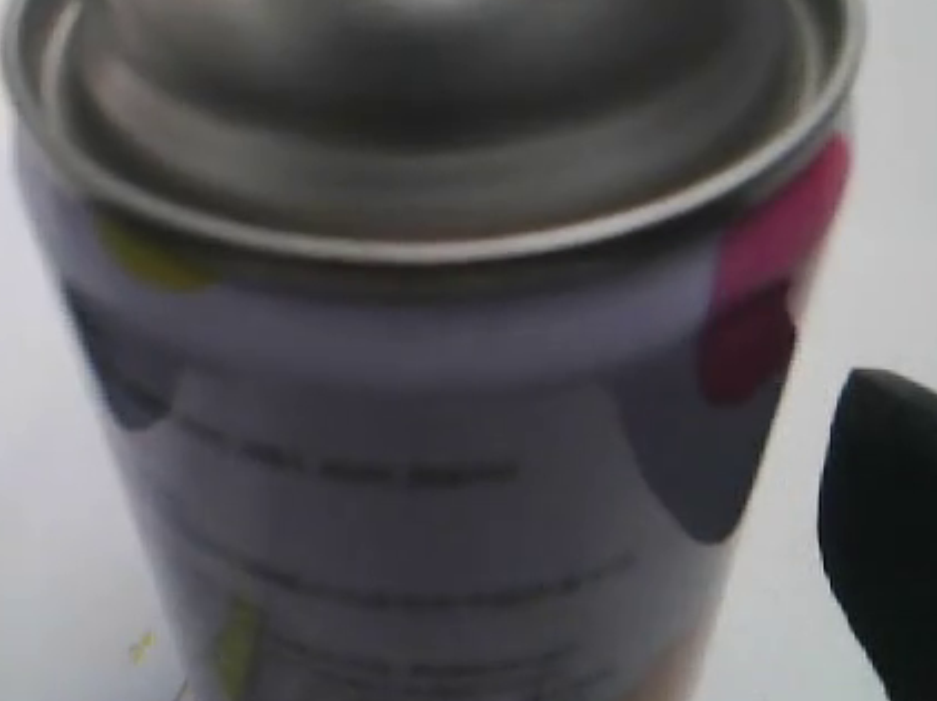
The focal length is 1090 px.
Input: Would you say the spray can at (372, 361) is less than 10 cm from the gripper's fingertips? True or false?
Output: True
